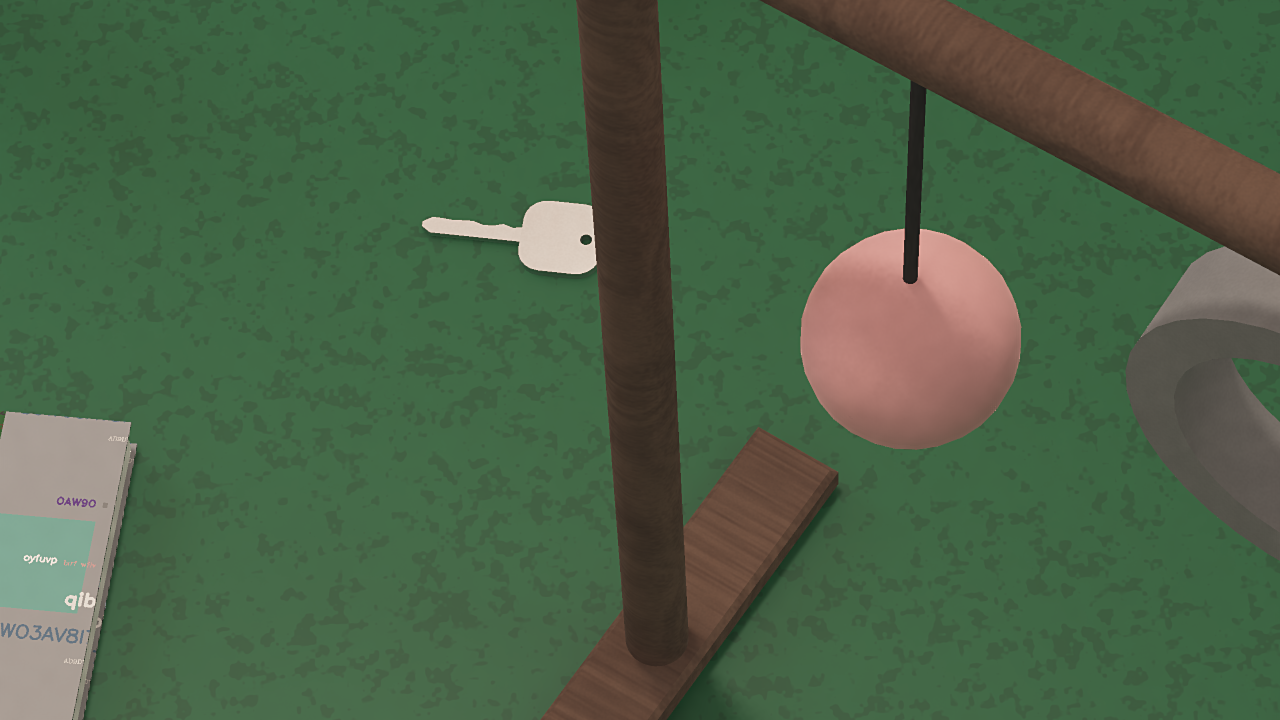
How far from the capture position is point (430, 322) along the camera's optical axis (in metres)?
1.405

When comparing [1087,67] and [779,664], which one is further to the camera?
[1087,67]

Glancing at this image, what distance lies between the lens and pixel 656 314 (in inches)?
45.20

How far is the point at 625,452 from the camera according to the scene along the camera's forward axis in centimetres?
121.3

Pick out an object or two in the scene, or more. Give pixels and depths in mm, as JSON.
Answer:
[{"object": "key", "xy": [537, 238], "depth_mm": 1416}]

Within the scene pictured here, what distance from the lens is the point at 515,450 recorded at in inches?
54.33

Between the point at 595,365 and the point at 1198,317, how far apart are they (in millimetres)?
429

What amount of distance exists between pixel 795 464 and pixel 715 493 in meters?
0.027

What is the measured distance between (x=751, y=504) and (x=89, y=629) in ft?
0.685

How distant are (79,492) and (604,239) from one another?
30.3cm

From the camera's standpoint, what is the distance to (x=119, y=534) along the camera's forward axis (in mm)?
1369

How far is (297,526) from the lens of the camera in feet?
4.490

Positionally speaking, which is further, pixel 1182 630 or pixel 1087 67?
pixel 1087 67

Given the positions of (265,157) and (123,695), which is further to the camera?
(265,157)

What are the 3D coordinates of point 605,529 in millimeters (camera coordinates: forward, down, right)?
(1365, 53, -11)

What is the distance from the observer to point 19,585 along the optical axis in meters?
1.344

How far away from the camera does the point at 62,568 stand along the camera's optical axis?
1.347 m

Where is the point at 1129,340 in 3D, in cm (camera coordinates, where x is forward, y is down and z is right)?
(139.3, -0.6, 15.7)
